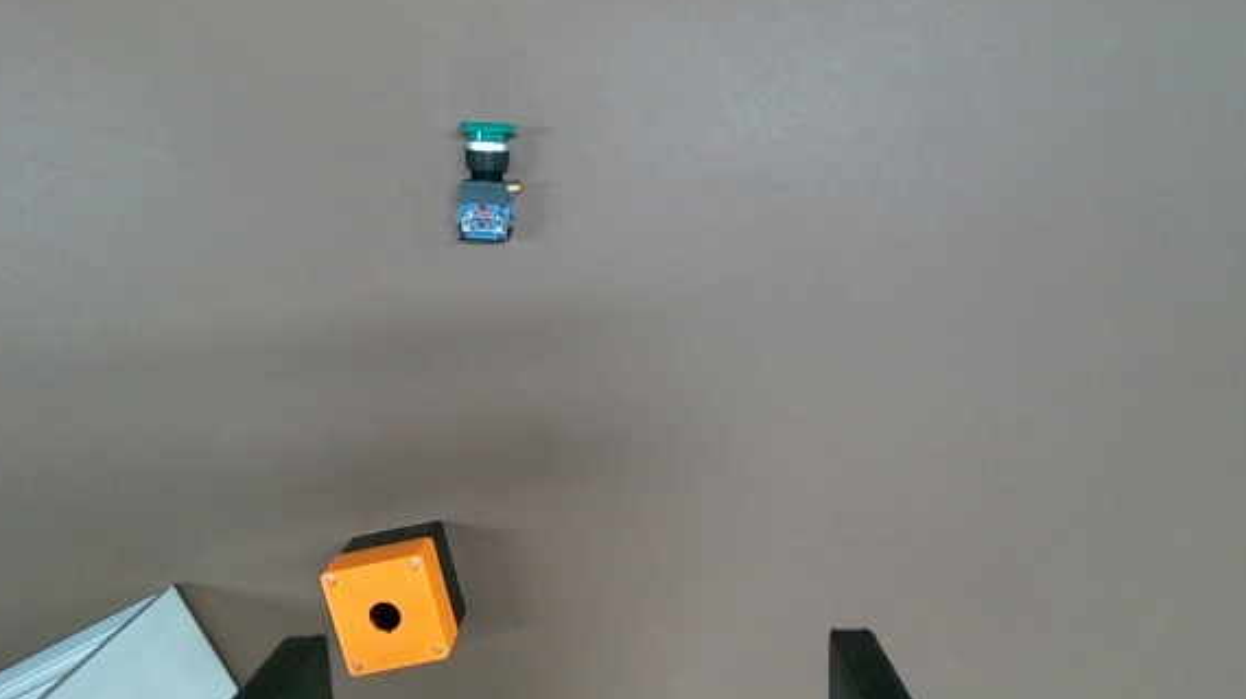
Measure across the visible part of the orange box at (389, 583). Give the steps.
True size ≈ 9.6 cm
Opposite edges: (376, 535), (412, 665)
Size in the image = √((412 - 376)² + (665 - 535)²) = 135 px
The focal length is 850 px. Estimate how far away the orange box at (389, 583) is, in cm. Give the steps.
Depth = focal length × true size / size in the image = 850 × 9.6 / 135 = 60.4 cm
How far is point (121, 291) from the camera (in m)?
0.599
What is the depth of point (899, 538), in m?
0.635
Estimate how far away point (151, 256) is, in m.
0.595
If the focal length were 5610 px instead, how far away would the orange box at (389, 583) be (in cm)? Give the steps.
Depth = focal length × true size / size in the image = 5610 × 9.6 / 135 = 398.9 cm
